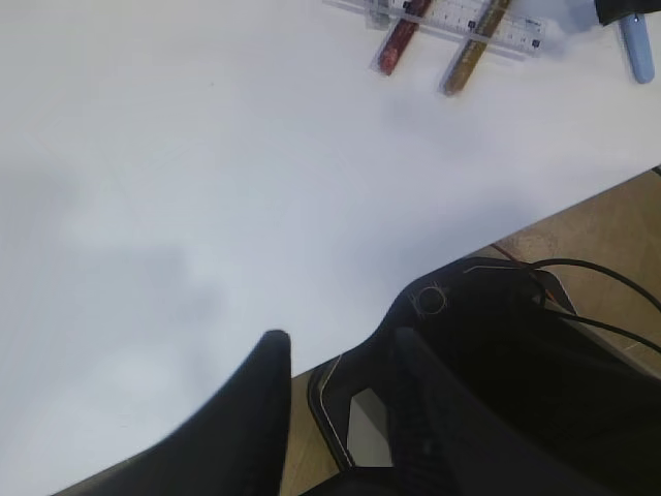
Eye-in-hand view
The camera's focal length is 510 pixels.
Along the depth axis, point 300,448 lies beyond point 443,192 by 796 mm.
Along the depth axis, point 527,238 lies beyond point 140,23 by 851 mm.
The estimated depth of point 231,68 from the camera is 373 mm.
